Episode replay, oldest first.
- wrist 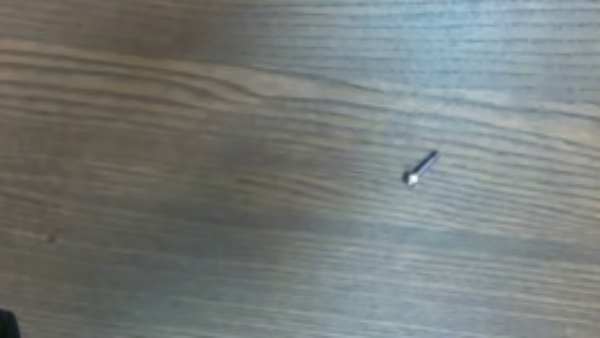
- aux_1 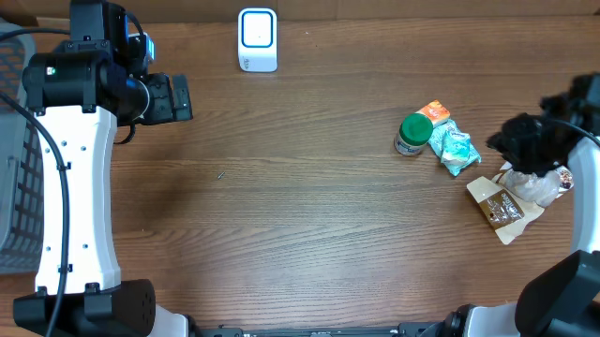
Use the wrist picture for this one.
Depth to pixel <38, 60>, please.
Pixel <38, 60> has a depth from the camera of 0.365 m.
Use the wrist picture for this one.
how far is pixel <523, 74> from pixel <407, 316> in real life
As the crow flies, pixel <407, 316> to pixel <523, 74> is 0.139 m.
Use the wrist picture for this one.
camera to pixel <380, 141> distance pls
Pixel <380, 141> is at a depth of 0.367 m.
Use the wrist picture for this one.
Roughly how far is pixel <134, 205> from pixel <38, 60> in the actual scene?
Measured point to point, pixel <134, 205> and pixel <38, 60> are 0.086 m apart.
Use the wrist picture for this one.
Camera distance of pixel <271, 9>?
Relative to the camera, pixel <271, 9> sits at a depth of 0.357 m.
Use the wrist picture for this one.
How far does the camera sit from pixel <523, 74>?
From the look of it, pixel <523, 74> is 0.359 m from the camera.
